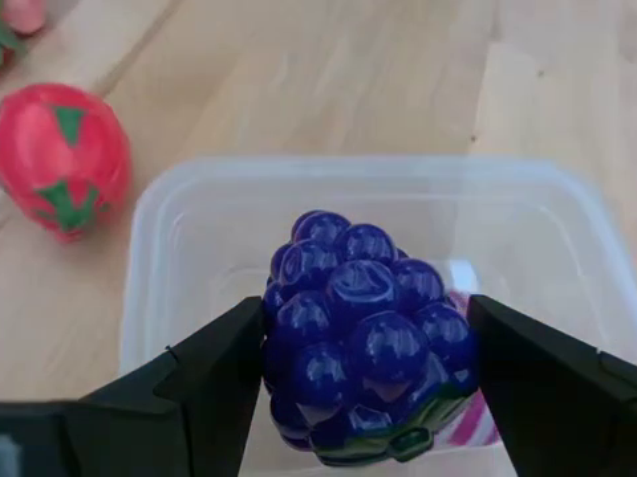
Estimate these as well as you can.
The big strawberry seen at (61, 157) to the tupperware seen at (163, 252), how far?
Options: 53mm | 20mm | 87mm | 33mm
53mm

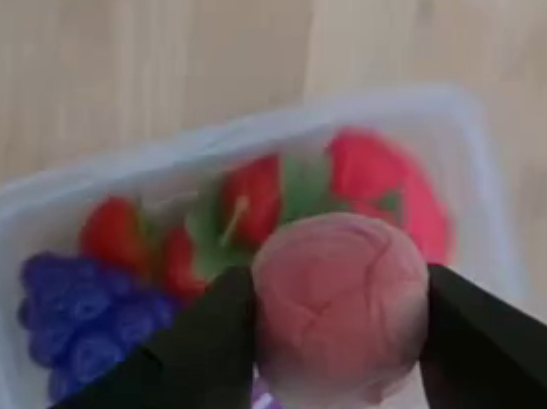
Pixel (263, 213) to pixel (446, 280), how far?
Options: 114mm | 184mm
114mm

